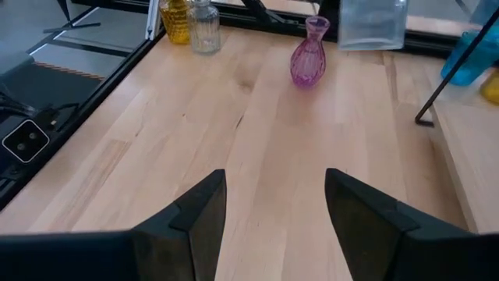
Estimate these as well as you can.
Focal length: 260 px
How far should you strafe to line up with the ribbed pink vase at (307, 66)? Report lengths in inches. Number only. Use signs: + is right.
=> 3.4
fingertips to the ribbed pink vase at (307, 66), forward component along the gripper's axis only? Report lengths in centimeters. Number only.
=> 34.9
